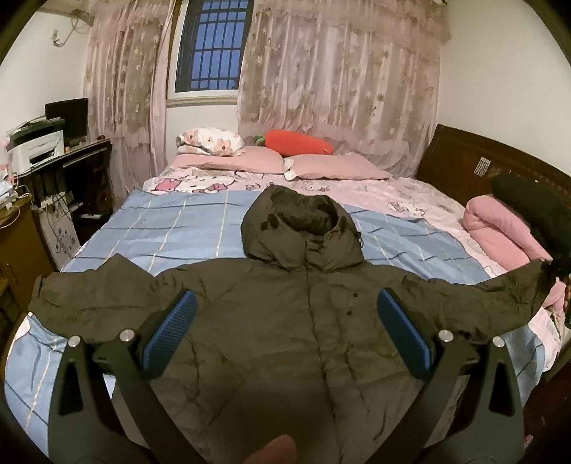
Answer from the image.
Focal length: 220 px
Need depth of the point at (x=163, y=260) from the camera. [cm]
approximately 46.6 cm

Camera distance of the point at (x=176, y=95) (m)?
approximately 1.318 m

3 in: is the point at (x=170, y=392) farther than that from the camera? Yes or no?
yes

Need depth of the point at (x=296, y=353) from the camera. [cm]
approximately 30.4 cm

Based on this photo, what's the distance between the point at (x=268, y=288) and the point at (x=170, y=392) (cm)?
approximately 27.1 cm

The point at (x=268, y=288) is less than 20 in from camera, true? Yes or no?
yes

